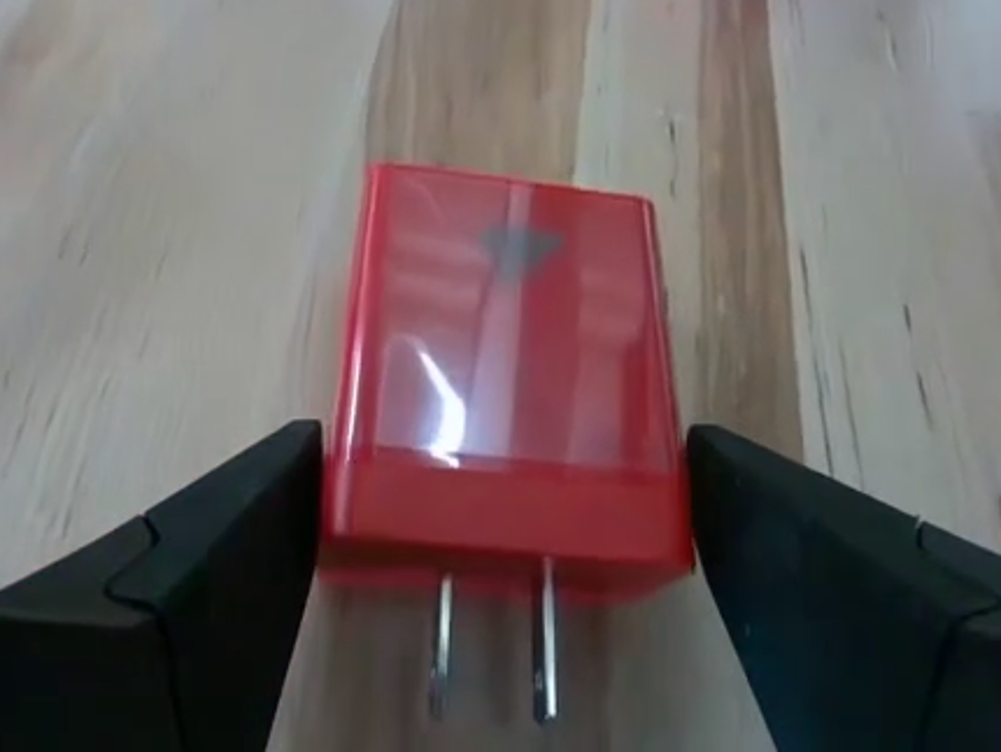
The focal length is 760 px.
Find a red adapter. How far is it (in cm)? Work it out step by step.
Pixel: (506, 392)
Edge pixels: (336, 422), (686, 471)
Size in pixels = sqrt((686 - 336)^2 + (471 - 422)^2) = 353 px
Real size: about 4.5 cm
Depth = focal length * real size / size in pixels = 760 * 4.5 / 353 = 9.7 cm
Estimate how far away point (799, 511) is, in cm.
7.8
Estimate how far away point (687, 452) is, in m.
0.106
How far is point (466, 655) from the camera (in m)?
0.106
